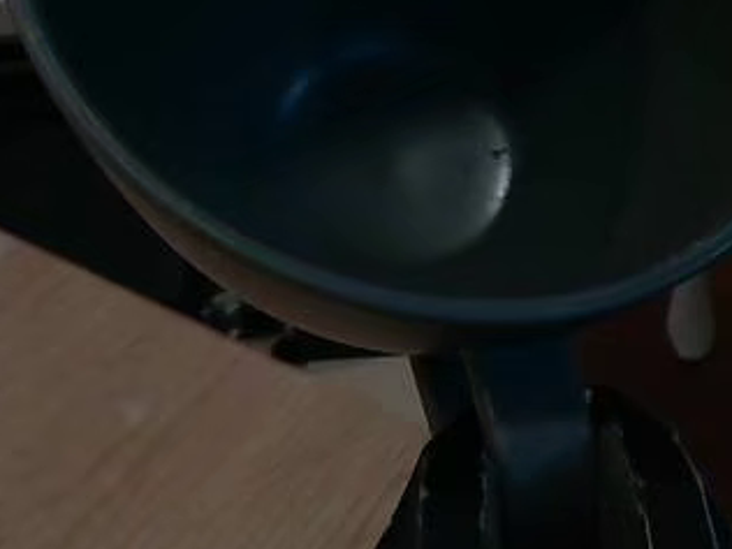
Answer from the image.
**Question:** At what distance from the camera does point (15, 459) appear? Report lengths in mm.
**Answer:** 294 mm

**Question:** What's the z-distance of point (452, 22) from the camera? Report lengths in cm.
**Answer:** 15.2 cm

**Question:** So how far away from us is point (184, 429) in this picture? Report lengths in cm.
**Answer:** 29.8 cm

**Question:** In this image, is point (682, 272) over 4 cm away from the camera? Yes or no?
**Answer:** yes

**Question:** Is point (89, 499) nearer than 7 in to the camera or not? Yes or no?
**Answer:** no

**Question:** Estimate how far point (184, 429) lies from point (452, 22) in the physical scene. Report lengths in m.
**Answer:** 0.184 m

